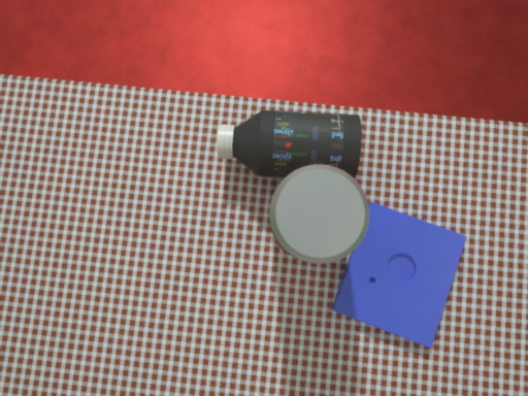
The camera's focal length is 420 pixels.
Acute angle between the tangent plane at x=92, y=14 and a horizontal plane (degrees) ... 0 degrees
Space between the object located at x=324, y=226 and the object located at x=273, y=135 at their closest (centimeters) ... 0.5 cm
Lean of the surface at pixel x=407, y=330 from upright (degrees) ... 90 degrees
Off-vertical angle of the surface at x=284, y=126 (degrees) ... 72 degrees
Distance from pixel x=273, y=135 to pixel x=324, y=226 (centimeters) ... 10.5 cm
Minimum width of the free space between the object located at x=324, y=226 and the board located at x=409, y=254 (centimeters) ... 1.5 cm
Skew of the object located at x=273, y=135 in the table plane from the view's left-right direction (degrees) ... 3 degrees
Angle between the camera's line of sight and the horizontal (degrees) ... 83 degrees
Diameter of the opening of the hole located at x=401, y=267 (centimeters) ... 2.6 cm
